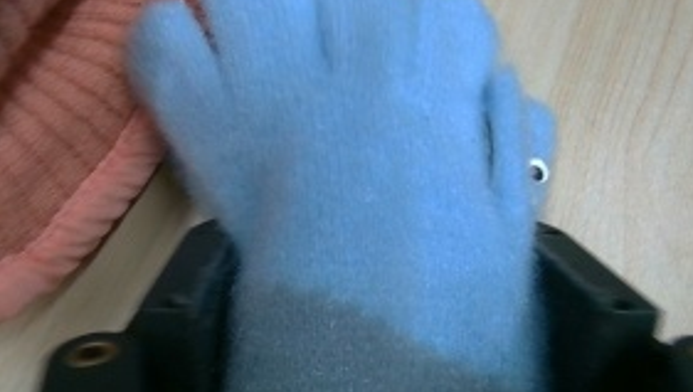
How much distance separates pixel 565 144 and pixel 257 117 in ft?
0.25

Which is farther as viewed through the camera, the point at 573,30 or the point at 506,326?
the point at 573,30

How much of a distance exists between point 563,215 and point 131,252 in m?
0.09

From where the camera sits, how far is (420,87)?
0.291ft

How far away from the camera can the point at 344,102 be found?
8.6 centimetres

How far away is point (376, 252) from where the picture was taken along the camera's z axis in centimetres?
7.6

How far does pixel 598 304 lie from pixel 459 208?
2.3 centimetres

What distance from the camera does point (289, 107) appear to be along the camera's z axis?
0.09 metres

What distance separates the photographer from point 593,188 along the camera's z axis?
0.398ft

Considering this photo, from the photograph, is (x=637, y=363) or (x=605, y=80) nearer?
(x=637, y=363)

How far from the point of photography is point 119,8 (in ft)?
0.33

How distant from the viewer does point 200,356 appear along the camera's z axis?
0.222ft

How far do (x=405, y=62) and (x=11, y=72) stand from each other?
0.220 feet

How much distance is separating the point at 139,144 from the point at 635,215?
0.11m

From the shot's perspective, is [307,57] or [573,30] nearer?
[307,57]

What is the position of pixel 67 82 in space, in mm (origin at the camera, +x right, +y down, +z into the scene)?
(-52, -21, 98)

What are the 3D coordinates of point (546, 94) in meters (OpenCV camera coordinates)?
(0.047, -0.024, 0.130)

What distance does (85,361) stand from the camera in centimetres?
6.2

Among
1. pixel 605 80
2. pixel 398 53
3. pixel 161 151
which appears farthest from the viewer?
pixel 605 80

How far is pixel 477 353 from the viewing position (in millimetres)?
73

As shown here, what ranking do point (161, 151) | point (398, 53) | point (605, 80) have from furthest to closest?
1. point (605, 80)
2. point (161, 151)
3. point (398, 53)

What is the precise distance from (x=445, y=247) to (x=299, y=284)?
0.071 ft

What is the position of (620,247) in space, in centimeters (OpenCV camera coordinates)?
(5.8, 1.1, 11.6)
